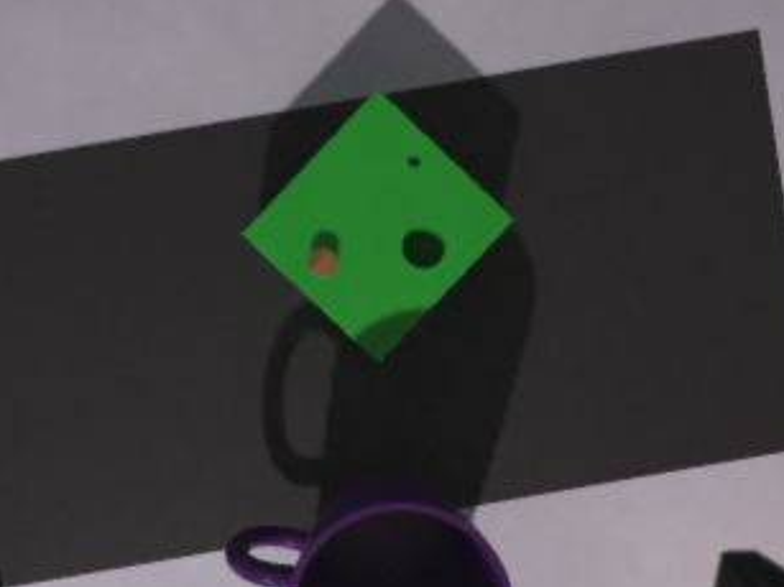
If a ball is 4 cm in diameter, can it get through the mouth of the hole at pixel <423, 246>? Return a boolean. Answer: False
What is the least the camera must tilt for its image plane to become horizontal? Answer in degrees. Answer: 4
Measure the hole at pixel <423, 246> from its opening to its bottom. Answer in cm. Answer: 3
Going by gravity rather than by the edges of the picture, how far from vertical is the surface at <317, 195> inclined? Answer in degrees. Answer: 90
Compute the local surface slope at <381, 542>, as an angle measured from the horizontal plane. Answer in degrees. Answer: 0
